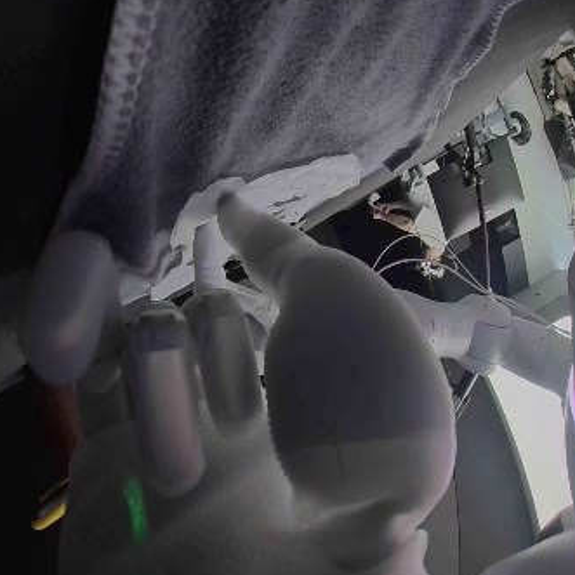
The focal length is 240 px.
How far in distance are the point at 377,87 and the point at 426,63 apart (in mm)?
29

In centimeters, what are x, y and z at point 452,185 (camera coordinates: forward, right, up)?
(107.8, 91.6, 43.6)

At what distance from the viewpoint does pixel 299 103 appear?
0.251ft

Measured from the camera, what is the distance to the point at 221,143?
6.7cm

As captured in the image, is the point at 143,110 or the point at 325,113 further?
the point at 325,113

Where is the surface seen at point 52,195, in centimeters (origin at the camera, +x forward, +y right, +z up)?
(4.3, -6.6, 2.1)

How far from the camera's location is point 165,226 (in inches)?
4.23

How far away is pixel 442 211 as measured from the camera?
1159mm

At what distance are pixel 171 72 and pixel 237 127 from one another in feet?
0.107

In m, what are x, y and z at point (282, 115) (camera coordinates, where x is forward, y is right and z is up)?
(0.079, -0.001, 0.051)

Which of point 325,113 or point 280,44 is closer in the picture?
point 280,44

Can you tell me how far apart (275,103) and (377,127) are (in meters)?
0.106

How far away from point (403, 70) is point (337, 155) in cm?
7.1

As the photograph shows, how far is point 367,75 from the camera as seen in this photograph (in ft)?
0.257

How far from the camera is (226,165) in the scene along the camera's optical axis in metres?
0.090

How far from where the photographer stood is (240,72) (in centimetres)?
4.5

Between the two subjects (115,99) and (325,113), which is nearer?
(115,99)

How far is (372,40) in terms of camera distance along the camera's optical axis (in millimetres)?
59

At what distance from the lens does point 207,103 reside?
0.050 metres

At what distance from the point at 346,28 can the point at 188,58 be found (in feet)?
0.148
